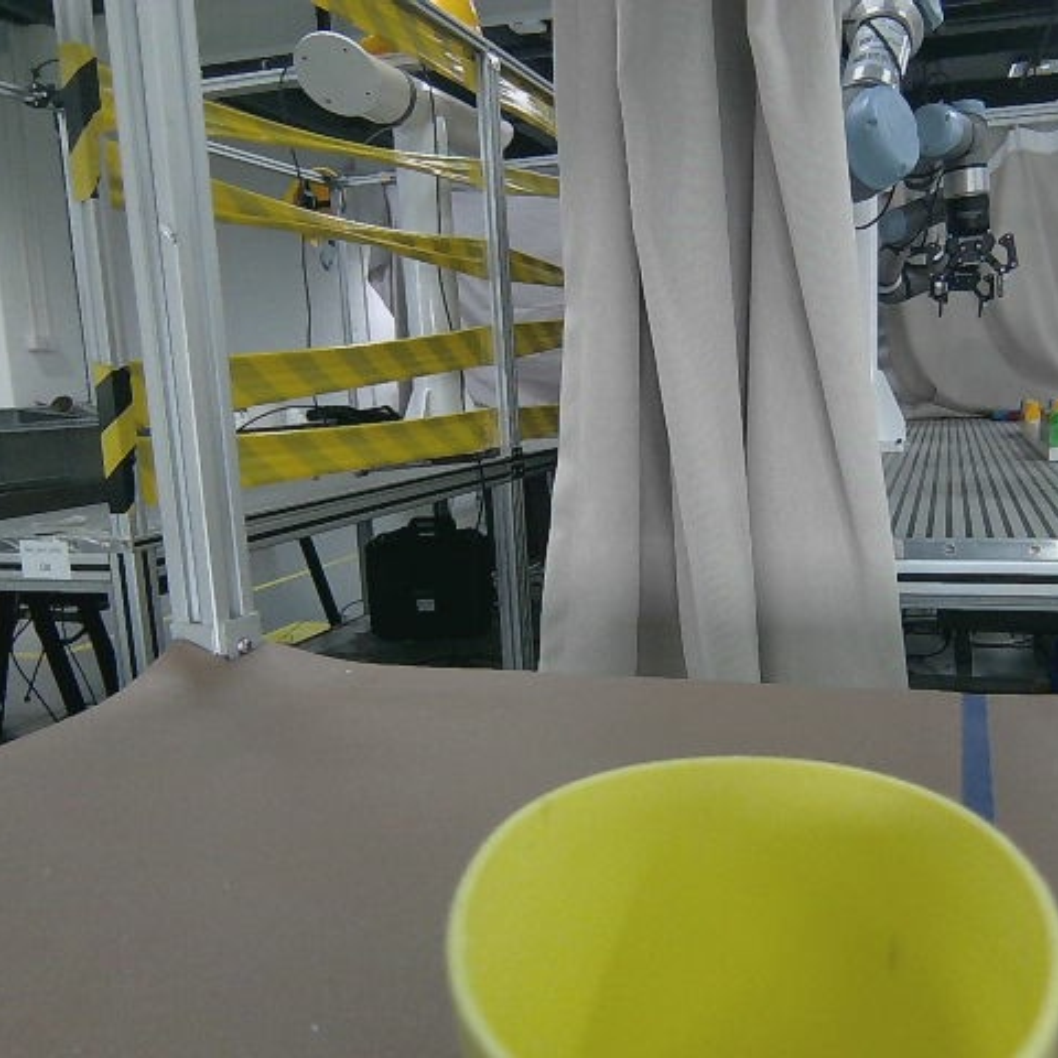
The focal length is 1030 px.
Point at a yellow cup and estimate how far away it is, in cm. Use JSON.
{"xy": [583, 931], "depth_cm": 15.3}
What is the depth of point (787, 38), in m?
0.927
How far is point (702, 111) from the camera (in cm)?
94.2
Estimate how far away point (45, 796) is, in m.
0.386
